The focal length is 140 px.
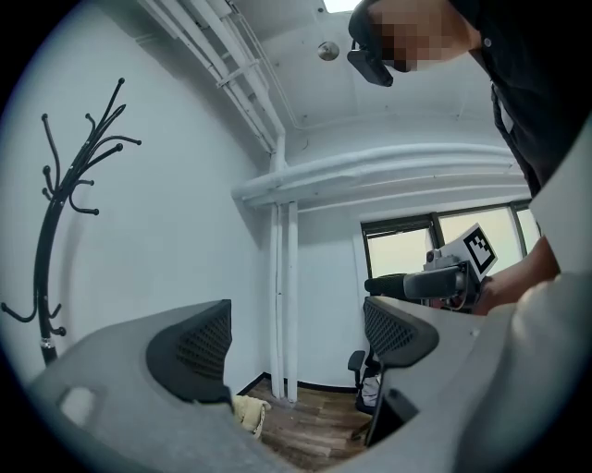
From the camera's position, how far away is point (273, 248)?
1308mm

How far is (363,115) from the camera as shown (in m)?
1.519

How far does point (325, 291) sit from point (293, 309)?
0.342 meters

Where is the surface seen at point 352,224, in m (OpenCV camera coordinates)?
(0.541, -0.091, 1.343)

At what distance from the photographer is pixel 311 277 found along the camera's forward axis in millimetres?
1320

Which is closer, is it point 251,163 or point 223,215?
point 223,215

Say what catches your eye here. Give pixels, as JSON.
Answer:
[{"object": "yellowish cloth", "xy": [247, 412]}]

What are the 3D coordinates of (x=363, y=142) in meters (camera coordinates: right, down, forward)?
(0.780, -1.085, 1.414)

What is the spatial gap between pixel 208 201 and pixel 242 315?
108.4cm

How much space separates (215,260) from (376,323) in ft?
3.938

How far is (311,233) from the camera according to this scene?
1.456m

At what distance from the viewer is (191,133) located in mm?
832

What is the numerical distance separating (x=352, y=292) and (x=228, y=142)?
6.382 ft

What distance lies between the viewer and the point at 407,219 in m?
1.371

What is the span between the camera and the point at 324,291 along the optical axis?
1.246 metres

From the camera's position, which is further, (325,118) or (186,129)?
(325,118)

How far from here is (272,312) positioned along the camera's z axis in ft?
3.695

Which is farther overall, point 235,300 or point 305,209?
point 305,209
